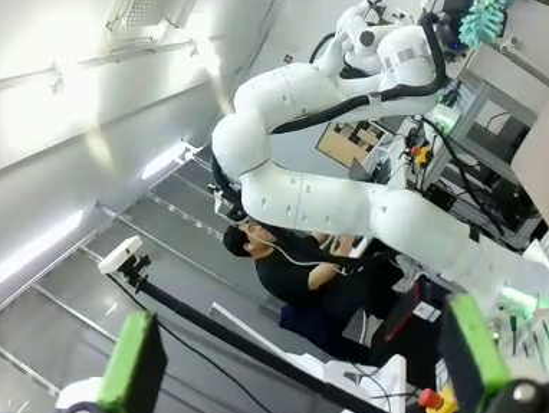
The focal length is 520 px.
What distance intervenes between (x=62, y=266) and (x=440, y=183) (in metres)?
2.615

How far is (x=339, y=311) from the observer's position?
2.919 meters

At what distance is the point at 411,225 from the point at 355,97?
31.5 cm

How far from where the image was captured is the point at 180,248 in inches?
175.69

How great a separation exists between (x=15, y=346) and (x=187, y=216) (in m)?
2.441

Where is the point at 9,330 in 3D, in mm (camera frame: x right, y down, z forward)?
(-1565, 755, 2738)

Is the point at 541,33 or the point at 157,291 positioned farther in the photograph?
the point at 541,33

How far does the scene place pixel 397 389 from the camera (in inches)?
44.22

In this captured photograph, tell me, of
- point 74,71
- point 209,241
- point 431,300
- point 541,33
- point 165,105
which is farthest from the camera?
point 209,241

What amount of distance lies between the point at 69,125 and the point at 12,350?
1.372 metres

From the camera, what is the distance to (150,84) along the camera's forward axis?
3.774 metres

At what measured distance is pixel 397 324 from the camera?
8.000ft

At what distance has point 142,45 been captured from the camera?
3.313 metres

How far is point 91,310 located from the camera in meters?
3.339

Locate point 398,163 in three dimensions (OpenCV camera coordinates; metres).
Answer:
(0.703, -0.239, 2.859)

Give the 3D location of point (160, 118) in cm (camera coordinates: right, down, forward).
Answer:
(-100.1, -75.9, 439.4)

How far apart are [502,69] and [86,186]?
3.357 m

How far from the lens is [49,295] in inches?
124.25

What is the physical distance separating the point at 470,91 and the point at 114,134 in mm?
2492

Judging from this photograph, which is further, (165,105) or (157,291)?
(165,105)

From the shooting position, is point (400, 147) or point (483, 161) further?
point (400, 147)

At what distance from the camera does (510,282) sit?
933mm

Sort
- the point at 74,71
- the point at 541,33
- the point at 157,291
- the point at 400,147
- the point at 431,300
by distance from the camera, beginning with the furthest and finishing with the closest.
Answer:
the point at 541,33, the point at 400,147, the point at 74,71, the point at 431,300, the point at 157,291
